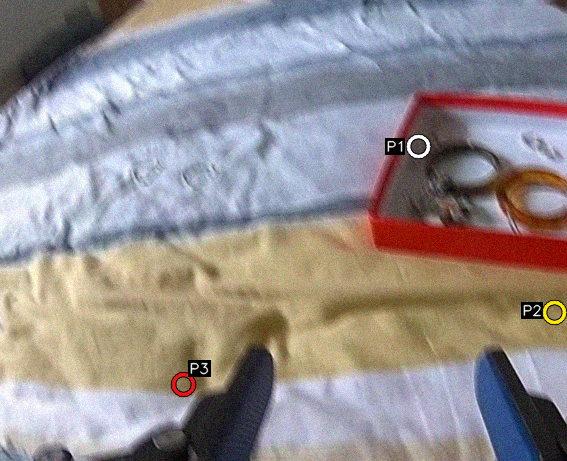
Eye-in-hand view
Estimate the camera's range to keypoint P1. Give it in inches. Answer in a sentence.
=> The range from the camera to keypoint P1 is 16.5 in.
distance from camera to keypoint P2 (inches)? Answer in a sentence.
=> Keypoint P2 has a depth from the camera of 9.6 in.
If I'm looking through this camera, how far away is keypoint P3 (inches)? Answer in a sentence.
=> By my estimate, keypoint P3 is 11.5 in from the camera.
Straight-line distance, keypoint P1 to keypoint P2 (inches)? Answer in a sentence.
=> The actual distance between keypoint P1 and keypoint P2 is close to 9.1 in.
